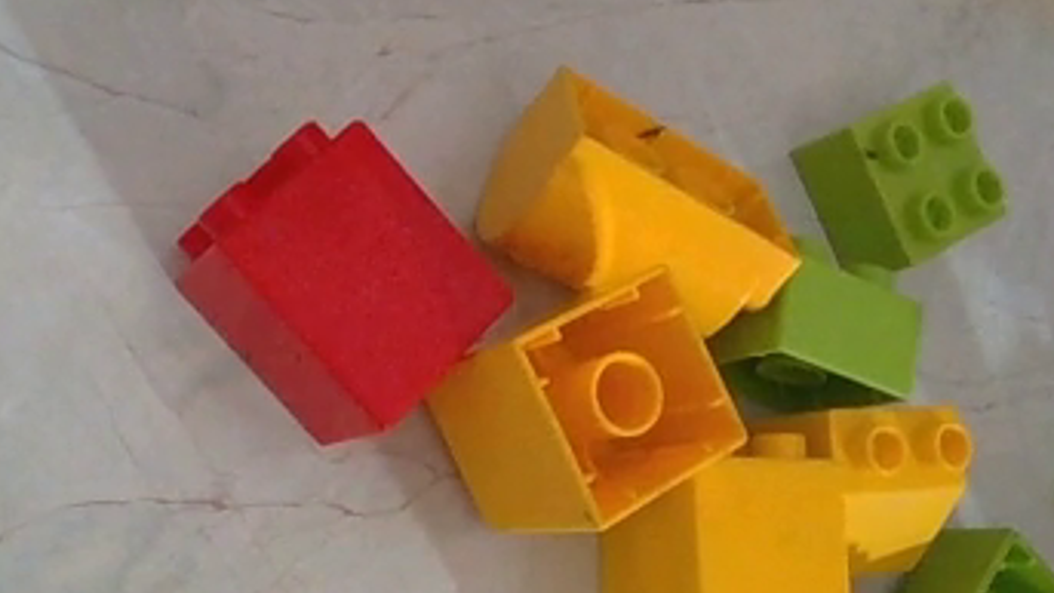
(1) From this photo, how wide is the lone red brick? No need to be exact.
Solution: 43 millimetres
